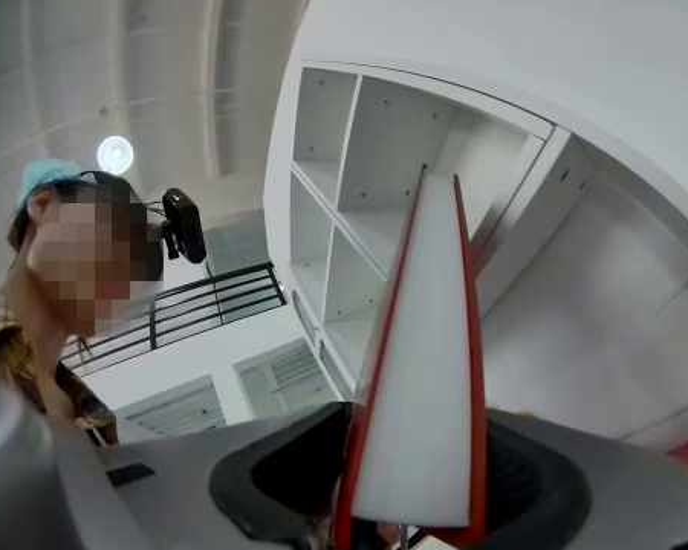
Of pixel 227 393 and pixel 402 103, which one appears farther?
pixel 227 393

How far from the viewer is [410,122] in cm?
39.0

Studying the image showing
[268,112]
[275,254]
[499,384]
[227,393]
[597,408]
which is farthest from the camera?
[268,112]

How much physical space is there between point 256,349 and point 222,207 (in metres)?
2.634

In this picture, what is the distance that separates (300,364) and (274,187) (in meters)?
2.164

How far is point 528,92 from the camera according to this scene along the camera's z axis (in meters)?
0.125

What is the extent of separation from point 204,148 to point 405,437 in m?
4.434

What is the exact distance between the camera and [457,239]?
0.379 ft

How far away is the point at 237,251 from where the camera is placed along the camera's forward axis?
3.862 meters

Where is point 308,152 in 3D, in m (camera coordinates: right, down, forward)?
(-0.115, -0.355, 0.646)

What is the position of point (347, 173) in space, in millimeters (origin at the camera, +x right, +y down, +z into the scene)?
(2, -191, 422)

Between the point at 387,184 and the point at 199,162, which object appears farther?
the point at 199,162

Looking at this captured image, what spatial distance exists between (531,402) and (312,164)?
0.860 meters

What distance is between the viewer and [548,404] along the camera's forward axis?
34.3cm

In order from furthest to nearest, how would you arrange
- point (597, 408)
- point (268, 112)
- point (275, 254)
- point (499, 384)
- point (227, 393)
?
point (268, 112) → point (275, 254) → point (227, 393) → point (499, 384) → point (597, 408)

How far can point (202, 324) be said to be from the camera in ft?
8.230

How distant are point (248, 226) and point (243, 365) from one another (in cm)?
243.0

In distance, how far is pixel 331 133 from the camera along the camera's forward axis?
24.83 inches

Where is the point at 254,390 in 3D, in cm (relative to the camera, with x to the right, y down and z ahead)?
(-118.3, 142.7, 275.7)

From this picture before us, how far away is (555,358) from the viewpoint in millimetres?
325

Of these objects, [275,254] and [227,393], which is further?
[275,254]

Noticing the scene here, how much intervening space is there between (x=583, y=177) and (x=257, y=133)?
4373mm

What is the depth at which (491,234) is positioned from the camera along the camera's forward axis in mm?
194
